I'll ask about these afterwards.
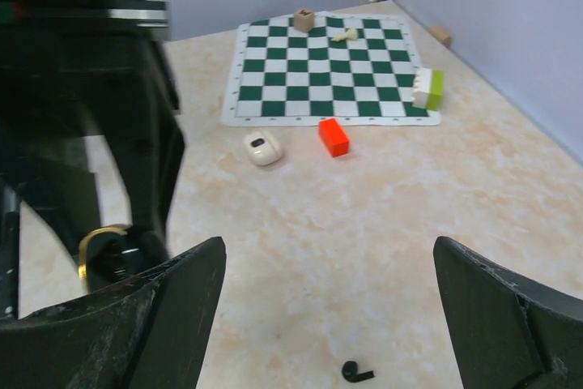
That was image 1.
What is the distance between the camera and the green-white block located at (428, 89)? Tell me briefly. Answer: Around 53.9 cm.
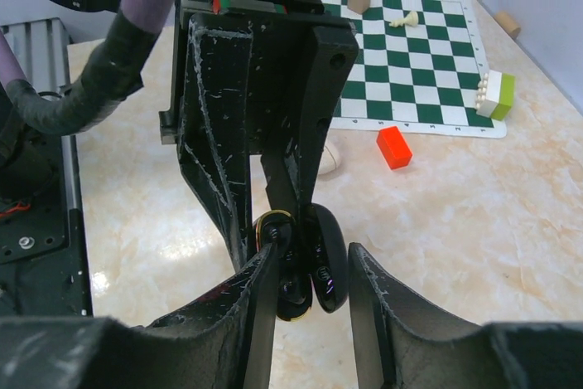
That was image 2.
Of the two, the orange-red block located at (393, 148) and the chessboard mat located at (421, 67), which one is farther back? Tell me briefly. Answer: That's the chessboard mat.
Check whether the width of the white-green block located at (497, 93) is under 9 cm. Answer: Yes.
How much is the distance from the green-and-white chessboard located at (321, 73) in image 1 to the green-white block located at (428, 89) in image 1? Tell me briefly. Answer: ~18.3 cm
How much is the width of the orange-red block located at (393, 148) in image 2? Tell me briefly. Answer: 3.5 cm, roughly.
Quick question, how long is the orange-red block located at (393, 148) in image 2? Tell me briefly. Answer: Around 5.7 cm, longest side.
